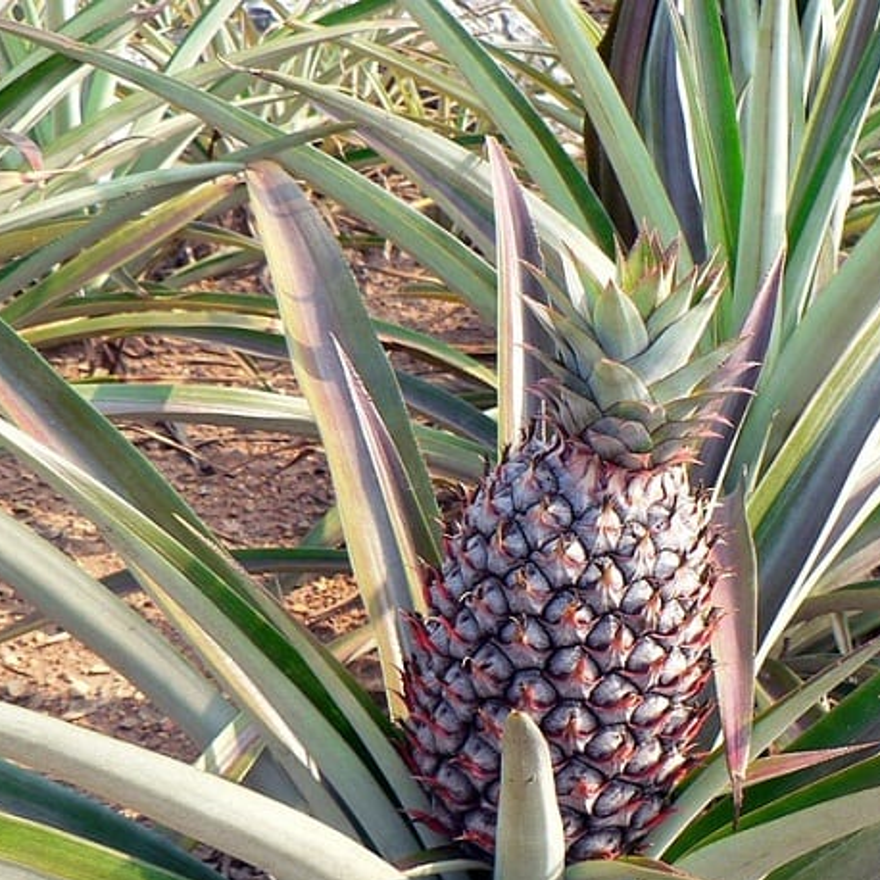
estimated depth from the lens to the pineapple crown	0.85 m
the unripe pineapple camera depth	0.85 m
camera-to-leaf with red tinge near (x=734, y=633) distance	0.81 m
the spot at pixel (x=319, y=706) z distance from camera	0.91 m
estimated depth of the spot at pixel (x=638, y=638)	0.86 m
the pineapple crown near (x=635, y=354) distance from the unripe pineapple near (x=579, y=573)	0.09 m
